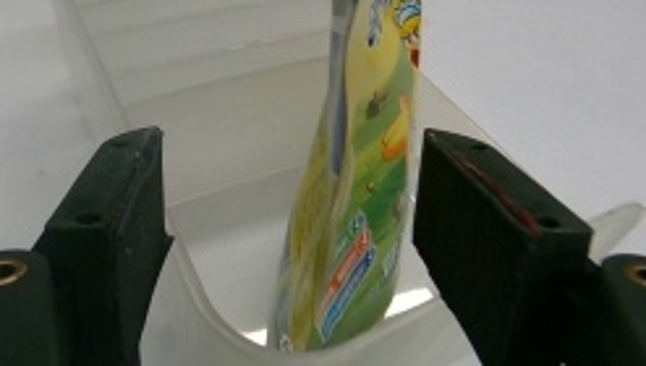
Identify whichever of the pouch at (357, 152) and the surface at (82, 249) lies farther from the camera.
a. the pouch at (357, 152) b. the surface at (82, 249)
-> a
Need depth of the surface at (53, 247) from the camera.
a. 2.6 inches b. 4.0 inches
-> a
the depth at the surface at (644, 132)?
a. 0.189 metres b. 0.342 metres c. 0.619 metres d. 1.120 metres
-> b
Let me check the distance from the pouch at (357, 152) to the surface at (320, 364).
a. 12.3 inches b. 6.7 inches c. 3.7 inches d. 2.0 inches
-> d
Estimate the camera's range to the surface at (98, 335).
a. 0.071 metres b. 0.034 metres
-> a
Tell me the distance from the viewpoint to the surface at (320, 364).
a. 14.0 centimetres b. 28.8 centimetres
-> a
